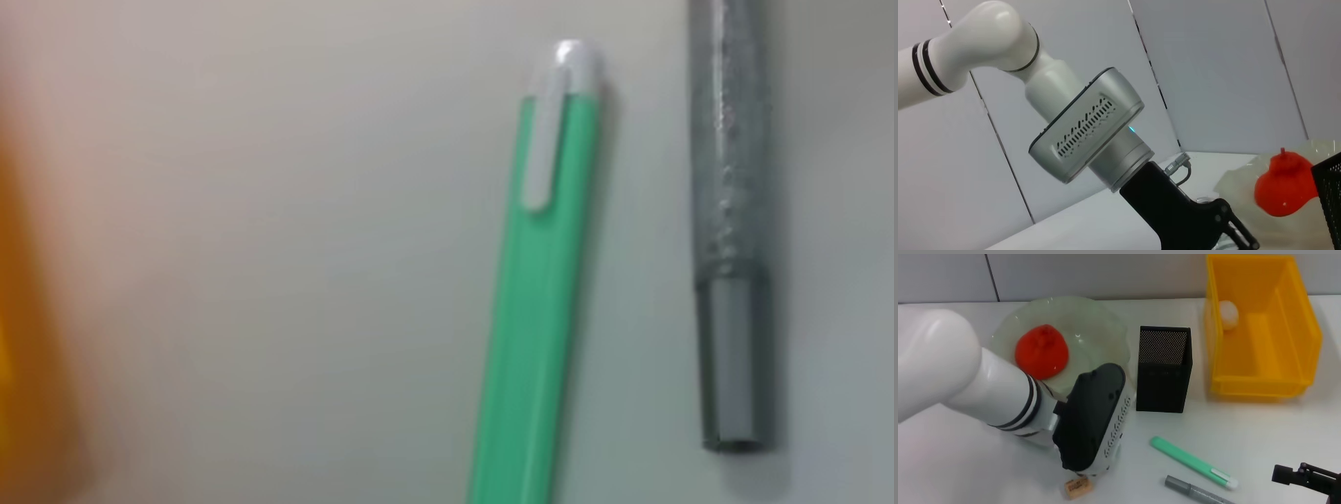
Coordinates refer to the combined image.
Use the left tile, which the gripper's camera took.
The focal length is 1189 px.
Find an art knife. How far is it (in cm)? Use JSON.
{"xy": [518, 393], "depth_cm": 22.8}
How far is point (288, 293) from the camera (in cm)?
26.9
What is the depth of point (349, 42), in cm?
27.9
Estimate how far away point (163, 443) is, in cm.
27.4
